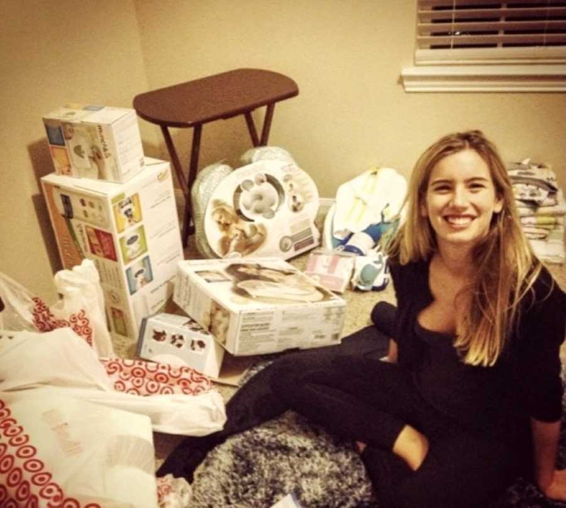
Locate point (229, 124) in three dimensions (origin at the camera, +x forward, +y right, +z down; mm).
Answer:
(2367, -217, -520)

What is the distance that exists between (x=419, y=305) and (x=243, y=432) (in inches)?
20.3

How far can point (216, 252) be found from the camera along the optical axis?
1.92 meters

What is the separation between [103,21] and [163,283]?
3.27ft

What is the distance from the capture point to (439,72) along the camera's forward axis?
6.79 feet

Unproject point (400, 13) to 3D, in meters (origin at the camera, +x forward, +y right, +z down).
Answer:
(2.03, 0.41, -0.83)

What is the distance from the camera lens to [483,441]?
1.12m

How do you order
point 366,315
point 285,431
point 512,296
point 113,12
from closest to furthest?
point 512,296 < point 285,431 < point 366,315 < point 113,12

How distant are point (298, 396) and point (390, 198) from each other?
39.4 inches

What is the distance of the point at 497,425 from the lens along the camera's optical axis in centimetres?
112

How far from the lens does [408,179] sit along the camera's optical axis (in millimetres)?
2299

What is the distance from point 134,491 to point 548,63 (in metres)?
1.88

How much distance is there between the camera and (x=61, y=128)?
1646 mm

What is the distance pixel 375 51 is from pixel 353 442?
4.61ft

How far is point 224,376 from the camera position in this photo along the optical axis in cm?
158

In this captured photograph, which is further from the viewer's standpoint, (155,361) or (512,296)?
(155,361)

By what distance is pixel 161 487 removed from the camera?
47.6 inches

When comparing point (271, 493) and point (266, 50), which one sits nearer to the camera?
point (271, 493)

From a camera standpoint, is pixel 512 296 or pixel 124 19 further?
pixel 124 19

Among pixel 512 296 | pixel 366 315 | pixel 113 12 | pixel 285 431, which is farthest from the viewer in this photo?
pixel 113 12

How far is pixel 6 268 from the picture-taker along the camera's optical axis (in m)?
1.71

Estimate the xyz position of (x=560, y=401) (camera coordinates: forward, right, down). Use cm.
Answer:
(107, 50, 27)

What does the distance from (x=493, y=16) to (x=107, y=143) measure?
4.53ft
